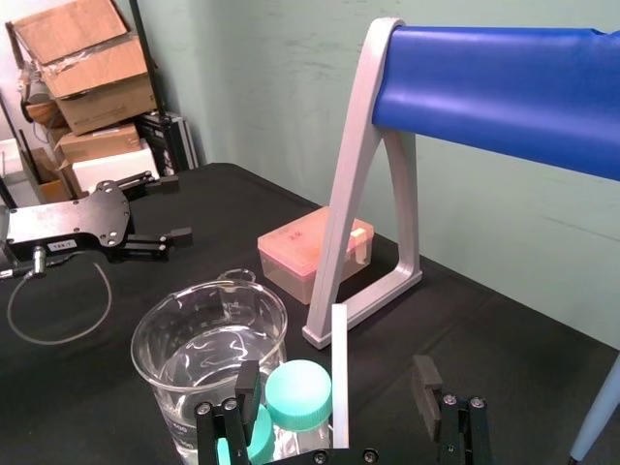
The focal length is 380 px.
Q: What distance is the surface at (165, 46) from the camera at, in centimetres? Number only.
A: 151.8
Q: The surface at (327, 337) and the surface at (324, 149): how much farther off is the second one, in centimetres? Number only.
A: 61.9
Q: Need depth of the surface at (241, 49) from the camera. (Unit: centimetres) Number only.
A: 110.7
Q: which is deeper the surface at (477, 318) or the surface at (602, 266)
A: surface at (602, 266)
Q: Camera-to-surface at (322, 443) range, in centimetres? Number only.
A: 19.7
